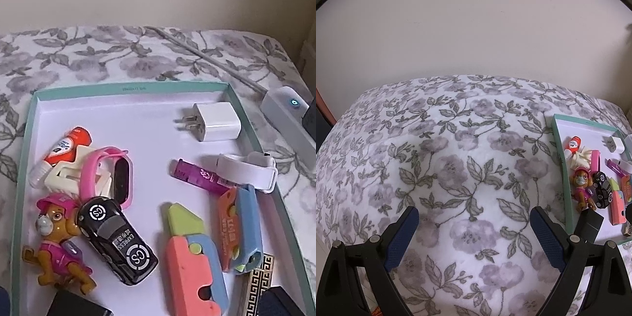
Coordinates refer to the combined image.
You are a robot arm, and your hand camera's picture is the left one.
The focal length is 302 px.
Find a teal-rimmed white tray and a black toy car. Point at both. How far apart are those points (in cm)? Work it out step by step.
Teal-rimmed white tray: at (24, 226), depth ≈ 24.4 cm
Black toy car: at (117, 241), depth ≈ 21.1 cm
Gap across the image ≈ 8.1 cm
Depth gap = 24.4 - 21.1 = 3.3 cm
Straight-line distance = √(gap across the image² + depth gap²) = √(8.1² + 3.3²) = 8.7 cm
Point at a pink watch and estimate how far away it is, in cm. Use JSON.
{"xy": [107, 173], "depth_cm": 26.3}
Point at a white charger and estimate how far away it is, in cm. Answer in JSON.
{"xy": [217, 122], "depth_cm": 29.6}
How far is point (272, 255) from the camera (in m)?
0.233
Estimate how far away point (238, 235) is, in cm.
22.4
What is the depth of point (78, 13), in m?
0.451
